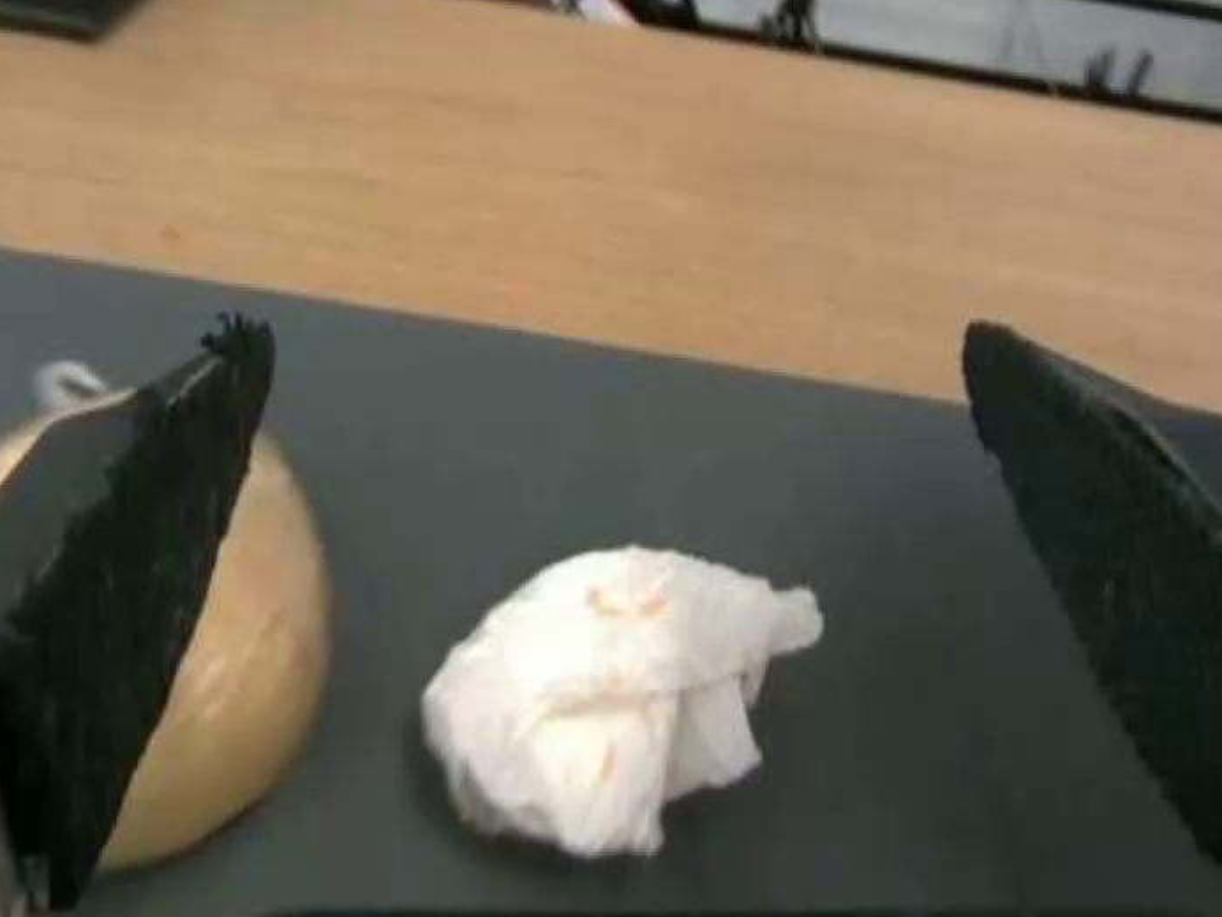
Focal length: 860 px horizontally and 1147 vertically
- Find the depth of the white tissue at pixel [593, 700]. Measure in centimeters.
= 17.3
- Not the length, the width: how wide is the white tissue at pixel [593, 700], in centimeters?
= 6.5
